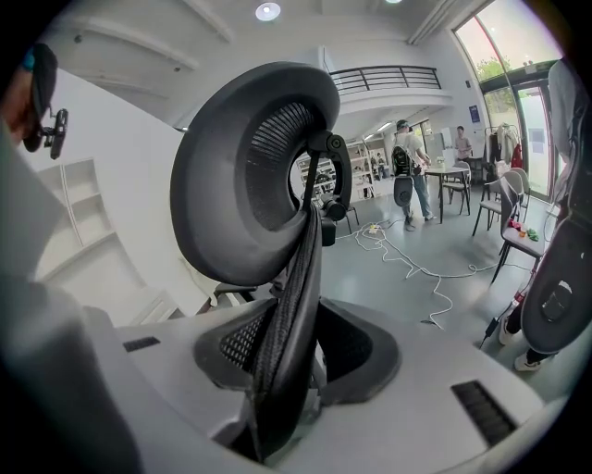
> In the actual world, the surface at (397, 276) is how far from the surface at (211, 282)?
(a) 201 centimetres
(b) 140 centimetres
(a) 201 centimetres
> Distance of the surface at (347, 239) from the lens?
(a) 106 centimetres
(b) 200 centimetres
(b) 200 centimetres
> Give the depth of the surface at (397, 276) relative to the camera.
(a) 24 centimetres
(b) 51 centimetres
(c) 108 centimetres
(c) 108 centimetres
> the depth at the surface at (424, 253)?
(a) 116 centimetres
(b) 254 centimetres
(a) 116 centimetres
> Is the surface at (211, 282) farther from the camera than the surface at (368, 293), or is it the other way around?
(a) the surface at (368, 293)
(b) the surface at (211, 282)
(b) the surface at (211, 282)
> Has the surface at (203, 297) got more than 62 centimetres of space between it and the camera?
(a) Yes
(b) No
(a) Yes
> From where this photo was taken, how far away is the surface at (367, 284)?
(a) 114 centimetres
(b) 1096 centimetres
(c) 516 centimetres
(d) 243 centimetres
(a) 114 centimetres
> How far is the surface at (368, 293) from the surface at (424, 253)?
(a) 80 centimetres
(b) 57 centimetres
(a) 80 centimetres
